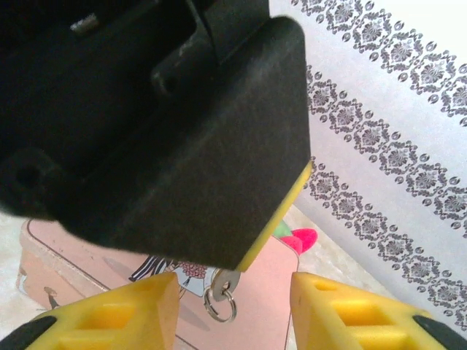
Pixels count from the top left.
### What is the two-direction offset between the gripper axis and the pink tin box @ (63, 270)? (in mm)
131 mm to the left, 87 mm down.

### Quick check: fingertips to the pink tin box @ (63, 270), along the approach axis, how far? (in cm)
9.9 cm.

